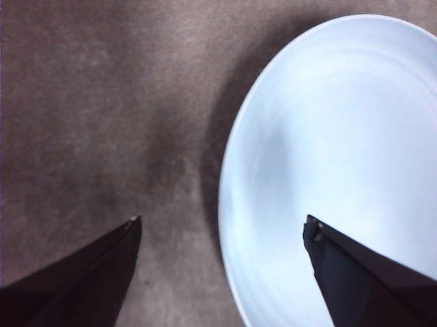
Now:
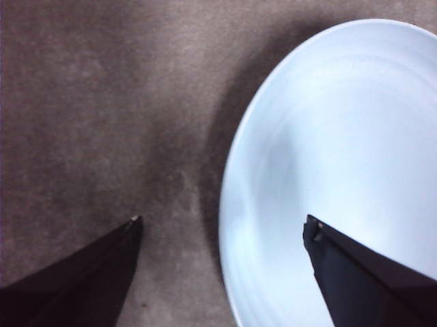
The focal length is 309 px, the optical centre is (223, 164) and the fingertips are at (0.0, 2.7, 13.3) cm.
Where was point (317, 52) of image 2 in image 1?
[313, 45]
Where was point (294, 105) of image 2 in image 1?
[290, 97]
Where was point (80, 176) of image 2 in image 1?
[88, 159]
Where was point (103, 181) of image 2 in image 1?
[109, 164]
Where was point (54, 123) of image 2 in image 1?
[65, 109]
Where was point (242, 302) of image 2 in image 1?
[242, 285]
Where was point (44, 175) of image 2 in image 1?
[54, 157]
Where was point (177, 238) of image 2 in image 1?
[179, 219]
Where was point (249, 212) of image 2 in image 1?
[246, 201]
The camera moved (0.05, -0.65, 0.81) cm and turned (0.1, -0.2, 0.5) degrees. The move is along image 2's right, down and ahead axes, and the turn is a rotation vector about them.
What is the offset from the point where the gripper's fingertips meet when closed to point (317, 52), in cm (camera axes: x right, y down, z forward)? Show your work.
Same point in image 1: (313, 45)
Lens distortion: small
Corrected for the turn = (313, 45) rotated by (-0.1, 0.2, -0.5) degrees = (313, 45)
Parallax in y = 45 − 52 = -7 px, too small to triangulate
Estimated depth ≈ 15.2 cm
Right of the camera = (x − centre x) × depth ÷ focal length = (317 − 223) × 15.2 ÷ 309 = 4.6 cm
Down from the camera = (y − centre y) × depth ÷ focal length = (52 − 164) × 15.2 ÷ 309 = -5.5 cm
From the fingertips = (right, down, depth) − fingertips = (4.6, -5.5, 15.2) − (0.0, 2.7, 13.3) = (4.6, -8.2, 1.9) cm
Is that point where the fingertips would close? no
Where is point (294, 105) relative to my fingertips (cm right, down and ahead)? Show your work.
Same point in image 1: (290, 97)
Lens distortion: small
Corrected for the turn = (290, 97) rotated by (-0.1, 0.2, -0.5) degrees = (291, 97)
Parallax in y = 97 − 105 = -8 px, too small to triangulate
Estimated depth ≈ 15.8 cm
Right of the camera = (x − centre x) × depth ÷ focal length = (294 − 223) × 15.8 ÷ 309 = 3.6 cm
Down from the camera = (y − centre y) × depth ÷ focal length = (105 − 164) × 15.8 ÷ 309 = -3.0 cm
From the fingertips = (right, down, depth) − fingertips = (3.6, -3.0, 15.8) − (0.0, 2.7, 13.3) = (3.6, -5.7, 2.5) cm
Is that point where the fingertips would close? no
